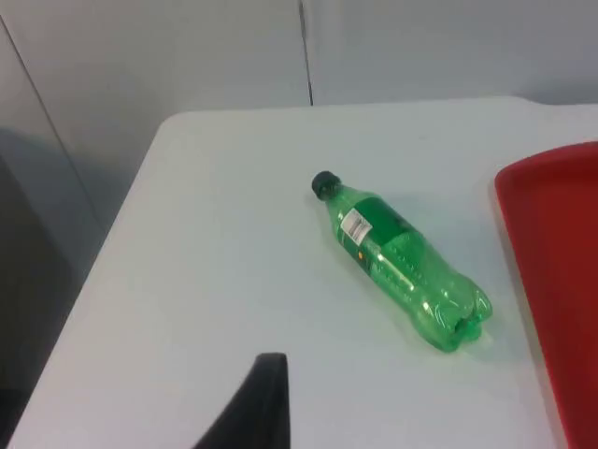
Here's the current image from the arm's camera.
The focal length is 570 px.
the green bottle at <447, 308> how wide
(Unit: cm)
6.0 cm
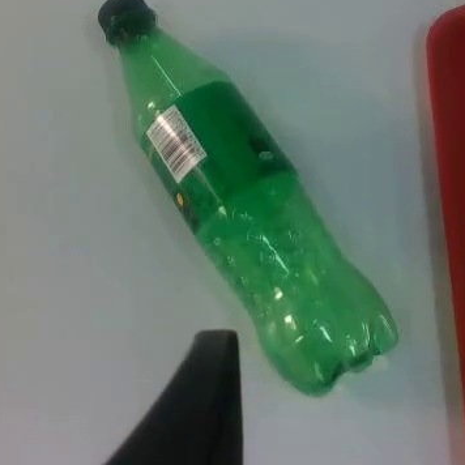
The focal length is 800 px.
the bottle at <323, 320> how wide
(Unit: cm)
6.0 cm
